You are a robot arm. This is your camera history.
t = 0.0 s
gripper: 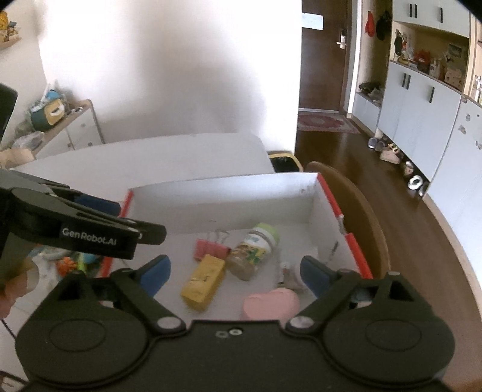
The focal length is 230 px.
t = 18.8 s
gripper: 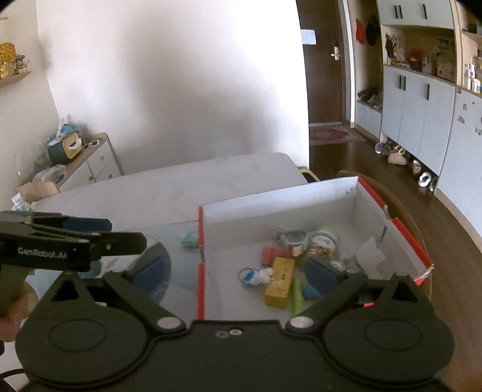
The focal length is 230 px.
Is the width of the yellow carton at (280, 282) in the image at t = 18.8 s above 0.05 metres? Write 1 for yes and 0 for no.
0

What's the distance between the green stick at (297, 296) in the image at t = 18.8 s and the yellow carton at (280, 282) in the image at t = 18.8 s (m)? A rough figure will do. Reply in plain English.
Estimated: 0.03 metres.

